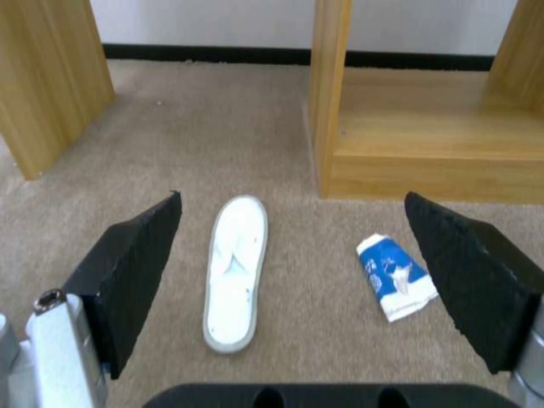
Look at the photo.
camera depth of the slipper near [236, 272] (meters): 0.47
farther from camera (the spot at [266, 300] vs the spot at [366, 62]): spot at [366, 62]
camera depth of the spot at [238, 330] (meters): 0.41
the spot at [362, 41] depth (from camera) (meters): 1.04
the spot at [344, 179] depth estimate (meters): 0.59
the spot at [294, 69] observed depth (meters): 1.07
